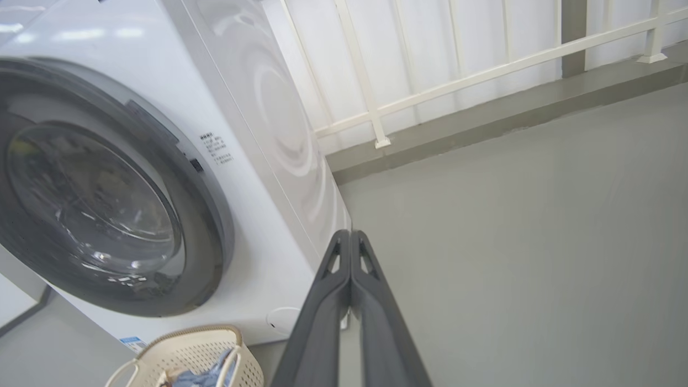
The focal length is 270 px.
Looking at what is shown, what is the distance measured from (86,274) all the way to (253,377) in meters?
0.38

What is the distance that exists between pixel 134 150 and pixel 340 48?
0.92 metres

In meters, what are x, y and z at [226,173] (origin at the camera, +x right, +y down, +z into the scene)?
(-0.171, -0.029, 0.391)

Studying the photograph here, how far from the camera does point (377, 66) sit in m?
1.09

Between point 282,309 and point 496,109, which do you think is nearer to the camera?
point 282,309

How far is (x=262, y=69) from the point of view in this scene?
0.50 m

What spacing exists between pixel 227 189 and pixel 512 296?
545mm

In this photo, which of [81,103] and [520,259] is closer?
[81,103]

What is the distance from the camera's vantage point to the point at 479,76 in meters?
1.02

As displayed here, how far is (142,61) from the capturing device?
1.059 feet

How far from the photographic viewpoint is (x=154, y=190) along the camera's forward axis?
1.284ft

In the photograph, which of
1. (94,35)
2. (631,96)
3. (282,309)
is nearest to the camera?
(94,35)

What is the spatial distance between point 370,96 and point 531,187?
65.9cm

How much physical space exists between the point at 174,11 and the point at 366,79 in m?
0.84

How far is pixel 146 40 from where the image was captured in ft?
1.02

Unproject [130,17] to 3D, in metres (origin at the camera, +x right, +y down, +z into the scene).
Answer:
(-0.249, -0.205, 0.299)

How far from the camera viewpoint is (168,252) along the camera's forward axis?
49.6 centimetres

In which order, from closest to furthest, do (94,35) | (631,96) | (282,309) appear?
1. (94,35)
2. (282,309)
3. (631,96)

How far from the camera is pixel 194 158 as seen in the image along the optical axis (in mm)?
371

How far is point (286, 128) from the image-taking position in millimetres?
542

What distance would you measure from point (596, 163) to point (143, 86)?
1012mm

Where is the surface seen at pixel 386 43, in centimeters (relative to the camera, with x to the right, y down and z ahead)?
(16.6, -57.9, 104.1)

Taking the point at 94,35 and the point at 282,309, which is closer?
the point at 94,35
